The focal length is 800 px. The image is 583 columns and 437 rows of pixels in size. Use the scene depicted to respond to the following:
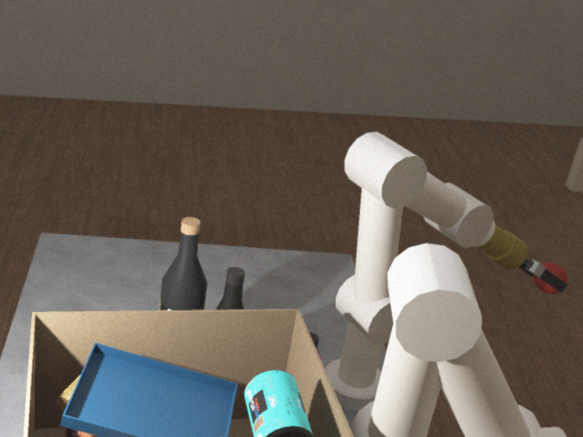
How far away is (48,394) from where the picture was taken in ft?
3.983

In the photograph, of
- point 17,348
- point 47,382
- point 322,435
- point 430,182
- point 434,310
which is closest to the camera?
point 434,310

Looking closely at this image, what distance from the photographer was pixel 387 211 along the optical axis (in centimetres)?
122.2

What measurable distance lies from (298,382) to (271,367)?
7.5cm

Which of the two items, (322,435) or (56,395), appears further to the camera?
(56,395)

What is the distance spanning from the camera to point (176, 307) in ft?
4.324

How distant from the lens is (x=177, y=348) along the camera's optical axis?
4.038 ft

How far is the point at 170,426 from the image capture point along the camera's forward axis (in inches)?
41.55

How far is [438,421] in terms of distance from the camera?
235.2cm

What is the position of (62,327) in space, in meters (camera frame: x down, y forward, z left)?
(0.159, 1.163, 0.334)

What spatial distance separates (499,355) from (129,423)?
1916 millimetres

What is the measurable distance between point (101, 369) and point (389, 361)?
39.6cm

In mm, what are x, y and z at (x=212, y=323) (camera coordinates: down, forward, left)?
(162, 1224, 122)

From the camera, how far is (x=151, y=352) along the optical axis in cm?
122.2

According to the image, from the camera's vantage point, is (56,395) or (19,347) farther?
(19,347)

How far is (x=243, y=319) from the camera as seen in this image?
4.048 ft

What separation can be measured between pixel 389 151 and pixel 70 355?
0.565 m
